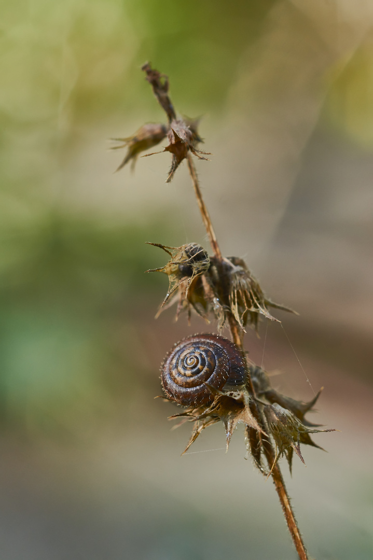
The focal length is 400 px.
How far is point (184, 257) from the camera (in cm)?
3.6
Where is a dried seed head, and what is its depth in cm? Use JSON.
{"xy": [223, 413], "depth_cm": 3.4}
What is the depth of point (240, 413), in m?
0.034
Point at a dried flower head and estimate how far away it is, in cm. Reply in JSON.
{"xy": [210, 289], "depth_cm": 3.8}
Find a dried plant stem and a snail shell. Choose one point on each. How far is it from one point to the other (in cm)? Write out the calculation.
Dried plant stem: at (203, 209), depth ≈ 3.9 cm
Snail shell: at (201, 368), depth ≈ 3.3 cm
Offset across the image ≈ 1.4 cm
Depth offset = 3.9 - 3.3 = 0.6 cm
Total distance = √(offset across the image² + depth offset²) = √(1.4² + 0.6²) = 1.5 cm
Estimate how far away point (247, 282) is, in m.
0.037
